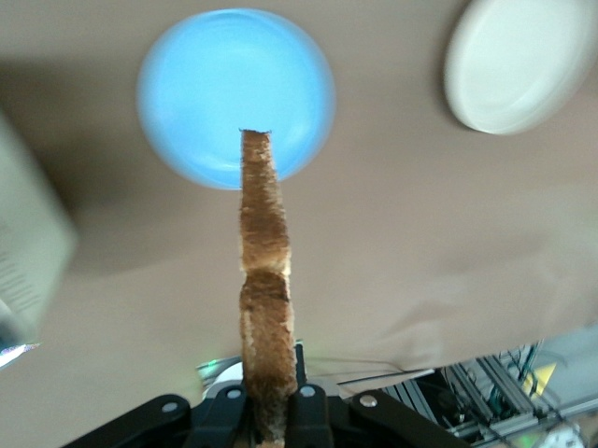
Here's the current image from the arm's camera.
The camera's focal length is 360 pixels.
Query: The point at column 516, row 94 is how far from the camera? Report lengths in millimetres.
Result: About 494 mm.
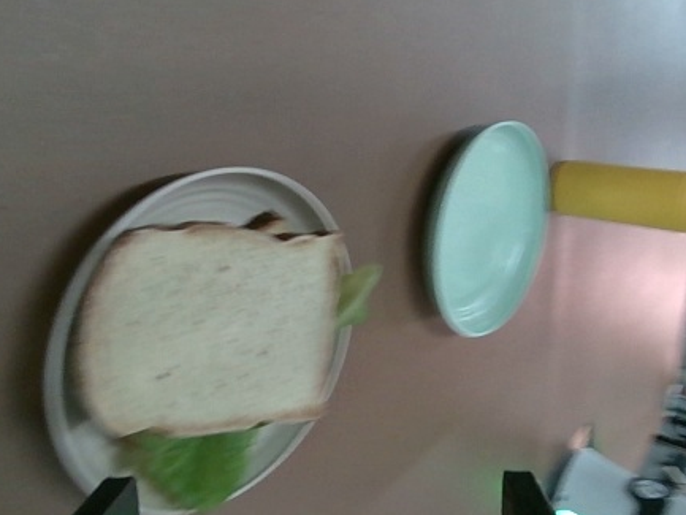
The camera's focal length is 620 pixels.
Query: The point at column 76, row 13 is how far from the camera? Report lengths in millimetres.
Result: About 282 mm.
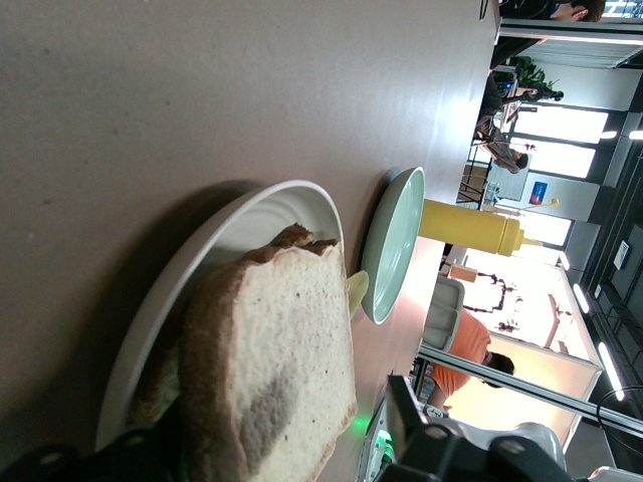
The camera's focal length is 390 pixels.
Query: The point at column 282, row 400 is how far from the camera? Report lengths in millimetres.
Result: About 152 mm.
